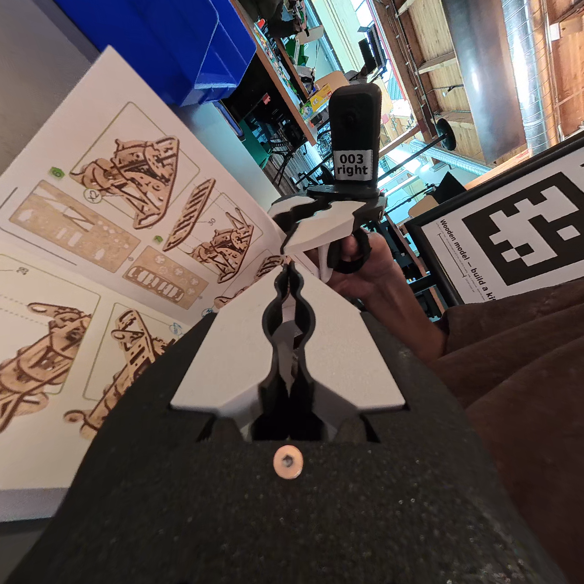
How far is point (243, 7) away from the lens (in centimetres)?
137.6

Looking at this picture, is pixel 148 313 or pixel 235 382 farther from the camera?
pixel 148 313

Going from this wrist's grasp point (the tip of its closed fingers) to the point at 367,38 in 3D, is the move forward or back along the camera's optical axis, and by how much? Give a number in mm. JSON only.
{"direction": "forward", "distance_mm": 1782}

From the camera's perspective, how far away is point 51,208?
0.108 metres

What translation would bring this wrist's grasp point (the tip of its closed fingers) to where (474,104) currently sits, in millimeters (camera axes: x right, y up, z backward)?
(2414, 2468, -3086)

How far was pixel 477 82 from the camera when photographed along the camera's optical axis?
3.096m

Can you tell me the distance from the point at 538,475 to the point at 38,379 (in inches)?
12.74

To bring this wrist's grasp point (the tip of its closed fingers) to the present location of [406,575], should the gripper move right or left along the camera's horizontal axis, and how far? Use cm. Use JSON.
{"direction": "right", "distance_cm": 1.7}

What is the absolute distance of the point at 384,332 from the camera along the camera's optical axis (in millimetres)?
87

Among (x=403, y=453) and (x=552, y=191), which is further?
(x=552, y=191)

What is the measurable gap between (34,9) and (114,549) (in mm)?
322

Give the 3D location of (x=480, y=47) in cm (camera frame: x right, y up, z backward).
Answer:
(224.0, 289.7, -290.8)

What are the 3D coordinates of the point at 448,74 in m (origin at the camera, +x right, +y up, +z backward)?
(2.947, 4.092, -4.614)

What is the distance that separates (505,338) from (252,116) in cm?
246.5

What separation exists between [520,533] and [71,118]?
0.180 m

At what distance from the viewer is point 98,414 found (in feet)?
0.340

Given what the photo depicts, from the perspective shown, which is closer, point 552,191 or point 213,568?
point 213,568

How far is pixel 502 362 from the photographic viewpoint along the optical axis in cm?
27.3

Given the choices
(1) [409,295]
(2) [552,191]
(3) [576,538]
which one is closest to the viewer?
(3) [576,538]

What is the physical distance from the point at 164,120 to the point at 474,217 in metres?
0.532

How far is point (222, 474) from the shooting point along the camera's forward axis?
0.048 m

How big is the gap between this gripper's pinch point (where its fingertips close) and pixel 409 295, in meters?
0.239

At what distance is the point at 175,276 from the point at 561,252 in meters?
0.543

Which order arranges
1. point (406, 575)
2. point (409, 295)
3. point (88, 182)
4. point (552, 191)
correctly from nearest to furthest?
point (406, 575), point (88, 182), point (409, 295), point (552, 191)

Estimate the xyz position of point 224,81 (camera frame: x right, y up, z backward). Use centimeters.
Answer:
(-8.7, 27.3, -31.8)

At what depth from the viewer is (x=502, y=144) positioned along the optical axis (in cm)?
338.3

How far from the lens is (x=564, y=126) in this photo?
304.6 cm
